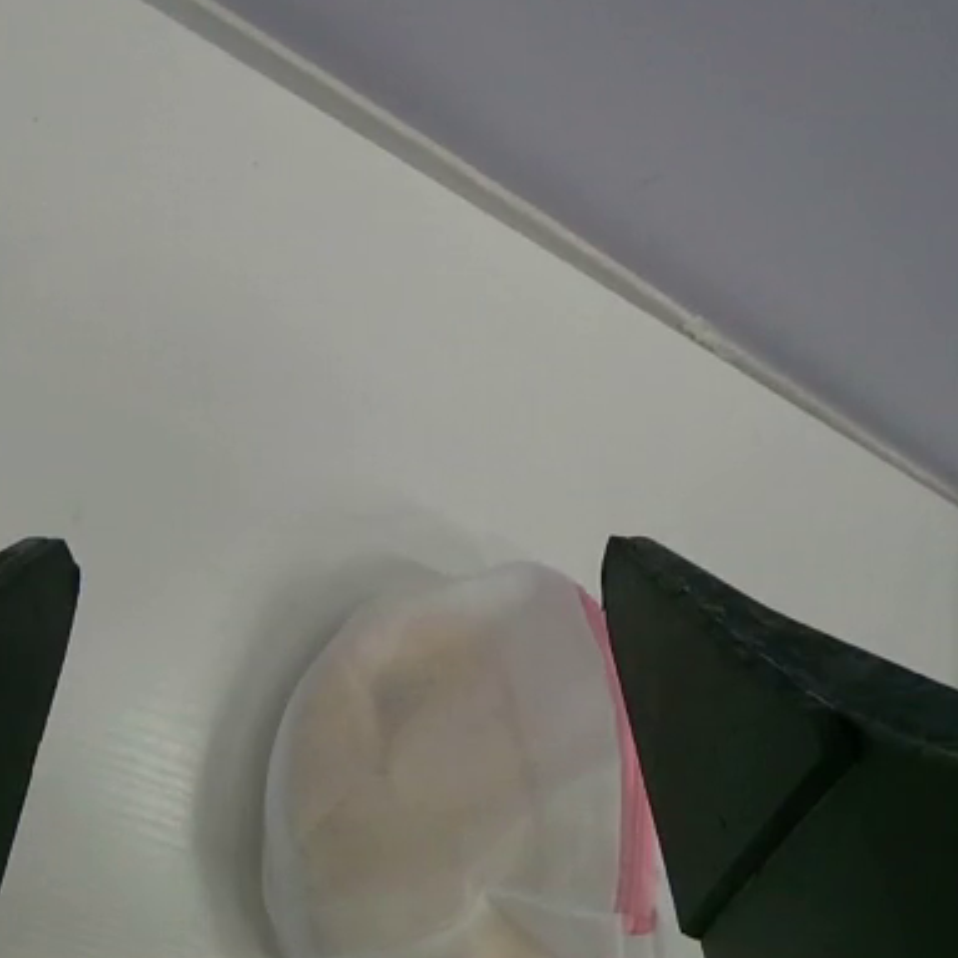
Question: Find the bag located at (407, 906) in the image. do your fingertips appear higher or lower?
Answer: higher

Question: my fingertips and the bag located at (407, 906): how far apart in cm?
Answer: 28.8

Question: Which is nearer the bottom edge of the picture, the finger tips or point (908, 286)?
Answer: the finger tips

